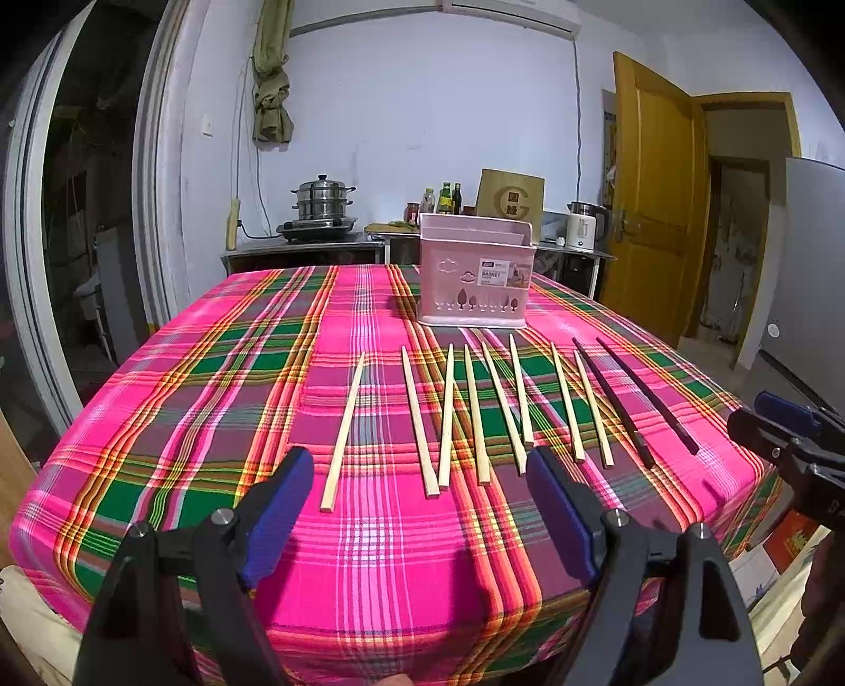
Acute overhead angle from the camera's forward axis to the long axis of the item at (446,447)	4 degrees
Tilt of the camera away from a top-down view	65 degrees
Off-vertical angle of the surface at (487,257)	0 degrees
